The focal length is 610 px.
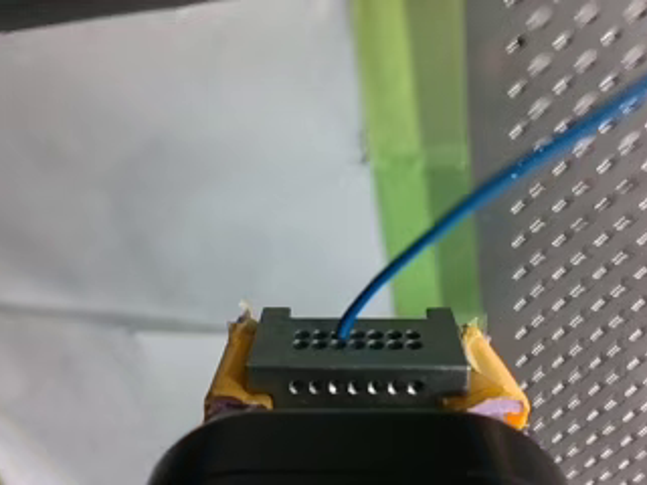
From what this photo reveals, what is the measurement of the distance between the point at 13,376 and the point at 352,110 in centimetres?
34.4

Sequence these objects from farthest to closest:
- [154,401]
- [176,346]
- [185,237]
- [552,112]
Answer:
[154,401] → [176,346] → [185,237] → [552,112]

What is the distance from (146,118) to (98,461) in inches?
12.45

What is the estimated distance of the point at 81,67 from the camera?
0.331 meters

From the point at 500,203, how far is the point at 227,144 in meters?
0.147

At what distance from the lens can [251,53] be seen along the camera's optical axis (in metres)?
0.304

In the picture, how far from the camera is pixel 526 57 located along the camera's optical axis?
274 millimetres

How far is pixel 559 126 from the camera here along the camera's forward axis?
0.285 m

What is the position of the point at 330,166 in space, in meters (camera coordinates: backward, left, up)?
(-0.322, -0.004, 0.040)

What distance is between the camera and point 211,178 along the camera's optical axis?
0.344 m

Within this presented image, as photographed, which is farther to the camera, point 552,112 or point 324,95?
point 324,95

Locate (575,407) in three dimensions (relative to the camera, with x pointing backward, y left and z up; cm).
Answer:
(-35.7, -15.0, -9.8)

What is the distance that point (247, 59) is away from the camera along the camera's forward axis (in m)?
0.306

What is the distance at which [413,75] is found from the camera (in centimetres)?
29.0

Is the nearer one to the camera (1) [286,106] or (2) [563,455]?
(1) [286,106]

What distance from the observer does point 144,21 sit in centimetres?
31.0

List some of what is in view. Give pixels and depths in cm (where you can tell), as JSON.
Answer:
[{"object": "grey multi-hole connector", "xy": [358, 354]}, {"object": "perforated table", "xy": [645, 304], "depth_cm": 31.7}, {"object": "blue cable", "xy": [528, 162]}]

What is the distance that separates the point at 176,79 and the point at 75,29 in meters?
0.057
